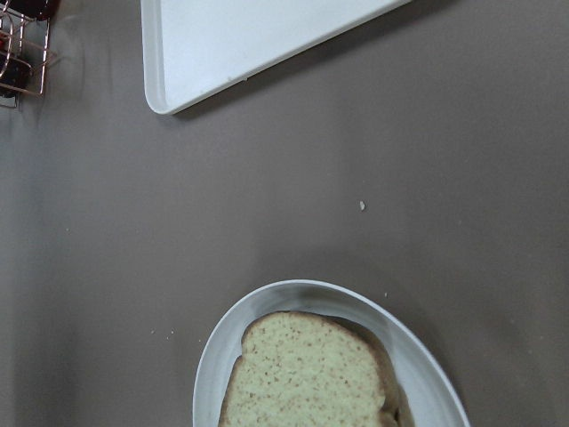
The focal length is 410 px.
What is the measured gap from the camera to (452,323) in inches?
9.17

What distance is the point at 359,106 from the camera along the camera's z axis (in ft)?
0.906

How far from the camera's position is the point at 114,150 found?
1.464 feet

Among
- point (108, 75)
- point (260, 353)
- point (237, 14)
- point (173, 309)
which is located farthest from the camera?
point (108, 75)

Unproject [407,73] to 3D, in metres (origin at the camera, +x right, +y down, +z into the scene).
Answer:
(0.077, -0.087, 0.258)

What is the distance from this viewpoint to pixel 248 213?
0.328 m

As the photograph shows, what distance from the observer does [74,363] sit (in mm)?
467

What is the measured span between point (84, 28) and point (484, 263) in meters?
0.520

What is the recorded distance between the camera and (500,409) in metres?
0.216

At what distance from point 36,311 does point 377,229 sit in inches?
18.77

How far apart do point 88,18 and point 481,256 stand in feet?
1.688

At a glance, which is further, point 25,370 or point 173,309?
point 25,370

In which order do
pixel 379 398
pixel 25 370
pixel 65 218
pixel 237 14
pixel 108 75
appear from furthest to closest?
pixel 25 370 → pixel 65 218 → pixel 108 75 → pixel 237 14 → pixel 379 398

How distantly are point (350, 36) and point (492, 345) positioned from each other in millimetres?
213

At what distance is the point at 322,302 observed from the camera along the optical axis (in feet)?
0.913

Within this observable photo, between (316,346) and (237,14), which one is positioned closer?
(316,346)

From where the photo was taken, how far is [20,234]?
0.574 meters

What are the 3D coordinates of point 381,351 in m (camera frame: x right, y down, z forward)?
(0.057, 0.083, 0.244)

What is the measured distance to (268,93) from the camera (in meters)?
0.323

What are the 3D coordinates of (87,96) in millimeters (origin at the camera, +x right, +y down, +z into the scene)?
(-235, -137, 487)

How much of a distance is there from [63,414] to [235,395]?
330mm

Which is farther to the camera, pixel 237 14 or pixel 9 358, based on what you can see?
pixel 9 358

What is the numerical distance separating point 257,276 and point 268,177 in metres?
0.077
